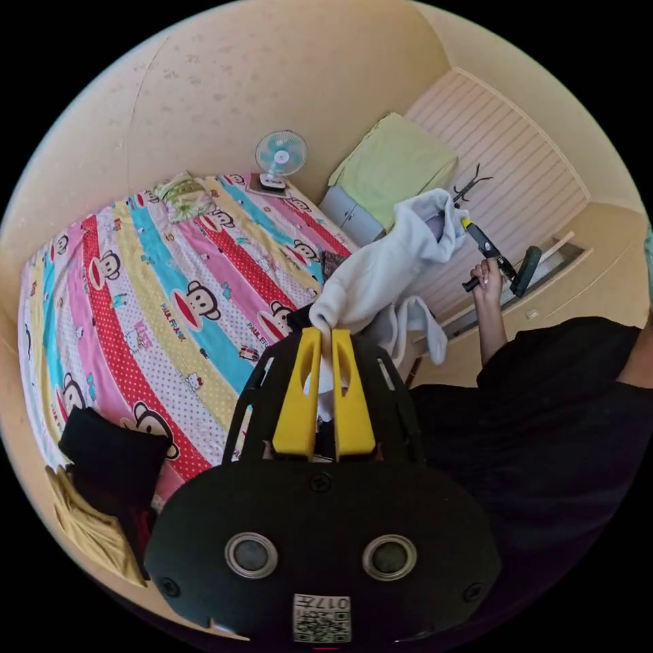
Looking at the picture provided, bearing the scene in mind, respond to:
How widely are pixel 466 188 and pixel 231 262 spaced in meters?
2.144

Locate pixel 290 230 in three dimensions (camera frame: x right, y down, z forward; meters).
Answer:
(-0.222, -0.595, 1.003)

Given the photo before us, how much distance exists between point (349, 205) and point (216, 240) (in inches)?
60.71

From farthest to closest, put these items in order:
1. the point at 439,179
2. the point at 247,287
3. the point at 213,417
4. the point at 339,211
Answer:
1. the point at 339,211
2. the point at 439,179
3. the point at 247,287
4. the point at 213,417

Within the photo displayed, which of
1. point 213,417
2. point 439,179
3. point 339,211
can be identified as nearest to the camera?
point 213,417

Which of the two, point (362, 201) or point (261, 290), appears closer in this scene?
point (261, 290)

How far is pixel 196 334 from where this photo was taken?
57.1 cm

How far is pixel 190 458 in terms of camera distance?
401 millimetres

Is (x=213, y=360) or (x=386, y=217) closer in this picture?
(x=213, y=360)

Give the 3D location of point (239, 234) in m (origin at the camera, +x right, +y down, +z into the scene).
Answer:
(-0.453, -0.498, 0.828)

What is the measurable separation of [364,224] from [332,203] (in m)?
0.441

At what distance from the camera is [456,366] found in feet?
4.465

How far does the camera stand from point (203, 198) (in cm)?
75.1

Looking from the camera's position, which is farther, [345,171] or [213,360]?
[345,171]

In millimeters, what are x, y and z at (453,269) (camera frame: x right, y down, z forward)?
(1438, -749, 1887)

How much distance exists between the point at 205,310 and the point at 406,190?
192.0 cm

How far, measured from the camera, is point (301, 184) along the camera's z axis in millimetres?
1538

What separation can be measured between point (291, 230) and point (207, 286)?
0.602 metres

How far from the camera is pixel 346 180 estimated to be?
1.622 metres

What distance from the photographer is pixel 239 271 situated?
747mm

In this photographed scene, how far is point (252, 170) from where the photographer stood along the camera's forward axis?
106.8 cm

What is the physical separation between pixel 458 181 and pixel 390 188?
0.706 metres

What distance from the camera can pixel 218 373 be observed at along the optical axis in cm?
56.1
